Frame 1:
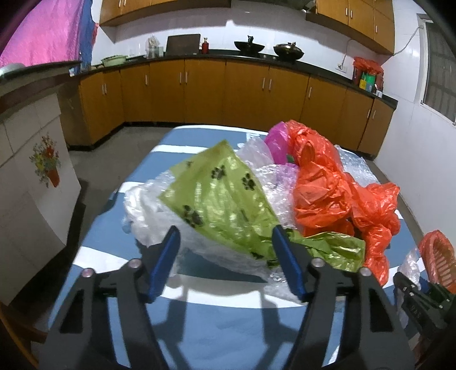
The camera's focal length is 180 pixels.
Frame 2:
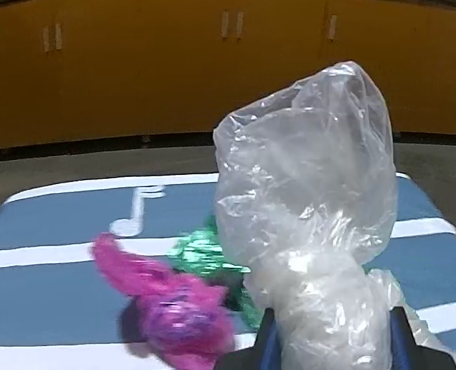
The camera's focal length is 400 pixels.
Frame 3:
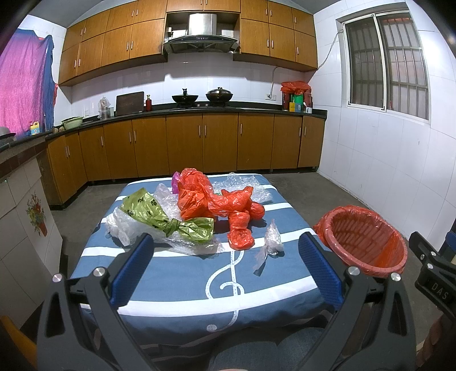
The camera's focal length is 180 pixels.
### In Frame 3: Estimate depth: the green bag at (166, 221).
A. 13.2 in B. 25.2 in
A.

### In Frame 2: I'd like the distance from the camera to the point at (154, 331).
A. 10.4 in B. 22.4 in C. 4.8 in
A.

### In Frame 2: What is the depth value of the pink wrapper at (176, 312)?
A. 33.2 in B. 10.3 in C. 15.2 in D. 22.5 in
B.

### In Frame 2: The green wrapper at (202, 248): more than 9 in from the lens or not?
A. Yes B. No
A.

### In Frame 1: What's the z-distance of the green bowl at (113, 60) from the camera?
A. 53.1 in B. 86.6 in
A.

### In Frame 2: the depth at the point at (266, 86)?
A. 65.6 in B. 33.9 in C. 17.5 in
A.

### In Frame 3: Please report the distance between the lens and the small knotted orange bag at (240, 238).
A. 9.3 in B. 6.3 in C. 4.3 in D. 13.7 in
D.

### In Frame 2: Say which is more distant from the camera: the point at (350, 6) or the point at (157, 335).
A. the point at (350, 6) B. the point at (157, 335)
A.

